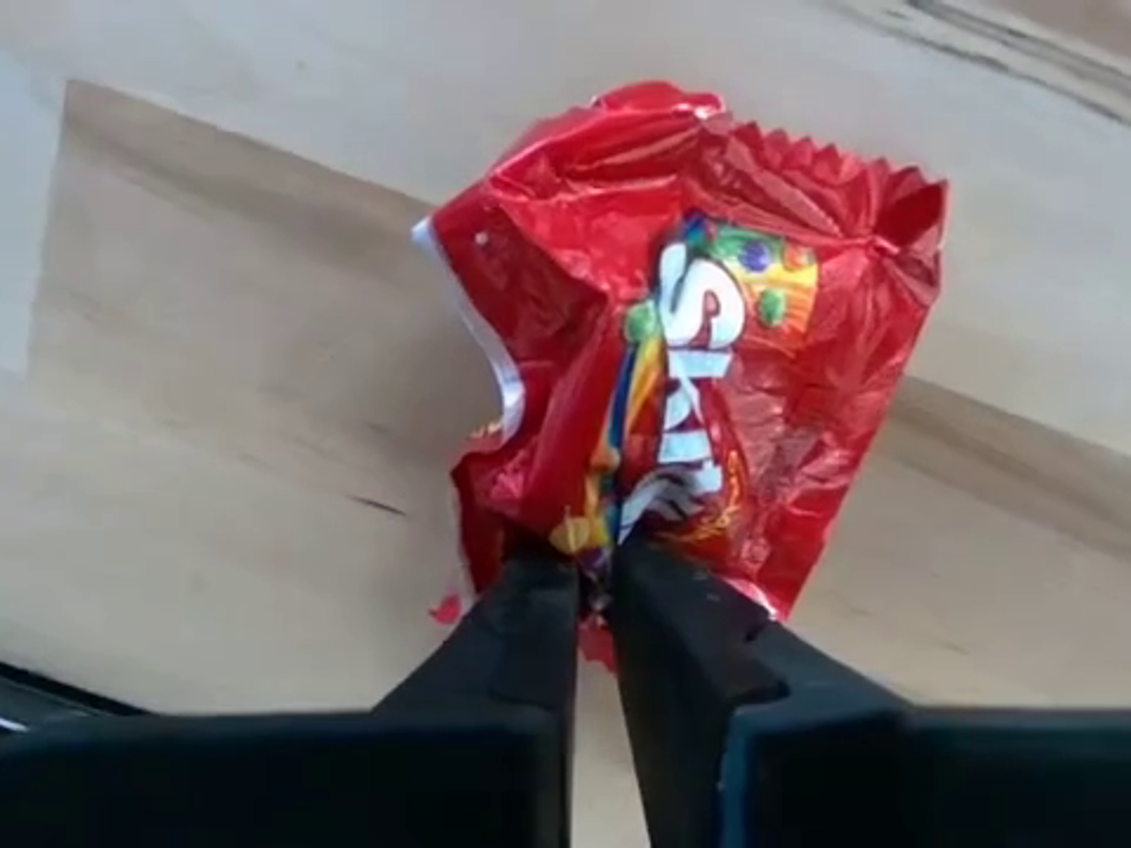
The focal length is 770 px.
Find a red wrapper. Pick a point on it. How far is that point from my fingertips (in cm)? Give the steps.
Where the fingertips would meet: pixel (606, 554), depth ≈ 10.9 cm
Red wrapper: pixel (693, 257), depth ≈ 7.7 cm
Forward = object depth - fingertip depth = 7.7 - 10.9 = -3.2 cm
Right of the fingertips ≈ 0.6 cm
Down from the fingertips ≈ -3.5 cm
Straight-line distance = √(forward² + right² + down²) = √((-3.2)² + 0.6² + (-3.5)²) = 4.8 cm
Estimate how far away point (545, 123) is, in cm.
7.8
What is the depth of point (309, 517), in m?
0.092
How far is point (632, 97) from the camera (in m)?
0.076
